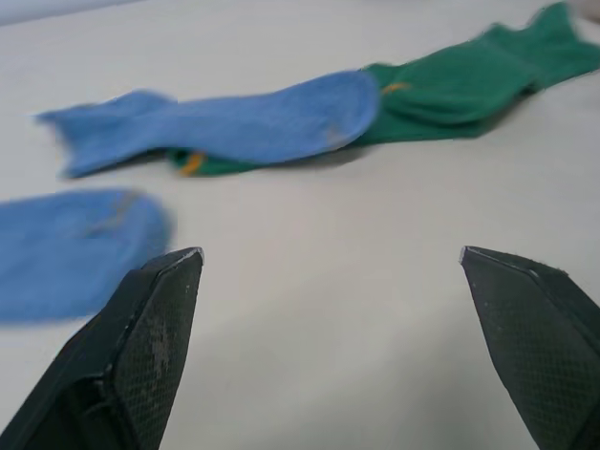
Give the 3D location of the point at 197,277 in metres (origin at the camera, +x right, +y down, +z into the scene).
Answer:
(-0.027, 0.014, 0.098)

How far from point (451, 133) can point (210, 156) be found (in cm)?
16.2

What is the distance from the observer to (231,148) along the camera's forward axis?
0.232 meters

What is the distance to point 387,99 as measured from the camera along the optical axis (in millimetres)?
260

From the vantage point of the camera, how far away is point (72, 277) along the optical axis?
0.550ft

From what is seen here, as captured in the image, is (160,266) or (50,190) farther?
(50,190)

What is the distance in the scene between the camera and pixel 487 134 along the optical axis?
0.264 m

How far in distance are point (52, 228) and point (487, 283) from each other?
199 millimetres

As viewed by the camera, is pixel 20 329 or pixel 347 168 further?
pixel 347 168

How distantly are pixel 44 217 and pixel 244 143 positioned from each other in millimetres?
117

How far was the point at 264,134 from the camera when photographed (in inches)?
9.50

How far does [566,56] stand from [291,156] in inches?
10.84

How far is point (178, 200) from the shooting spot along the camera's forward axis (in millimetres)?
211

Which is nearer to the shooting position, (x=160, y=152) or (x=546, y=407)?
(x=546, y=407)

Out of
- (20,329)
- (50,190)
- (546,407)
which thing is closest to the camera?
(546,407)

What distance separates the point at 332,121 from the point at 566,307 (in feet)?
0.646

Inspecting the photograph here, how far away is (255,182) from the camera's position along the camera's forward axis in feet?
0.719

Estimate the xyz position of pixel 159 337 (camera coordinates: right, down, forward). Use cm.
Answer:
(-2.6, 2.1, 7.0)

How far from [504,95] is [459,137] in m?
0.039

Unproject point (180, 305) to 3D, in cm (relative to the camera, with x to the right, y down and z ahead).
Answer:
(-2.6, 1.8, 8.3)

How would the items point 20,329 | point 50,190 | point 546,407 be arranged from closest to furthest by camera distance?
point 546,407 → point 20,329 → point 50,190

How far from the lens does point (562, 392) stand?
6.4 cm

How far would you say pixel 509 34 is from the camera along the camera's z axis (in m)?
0.357
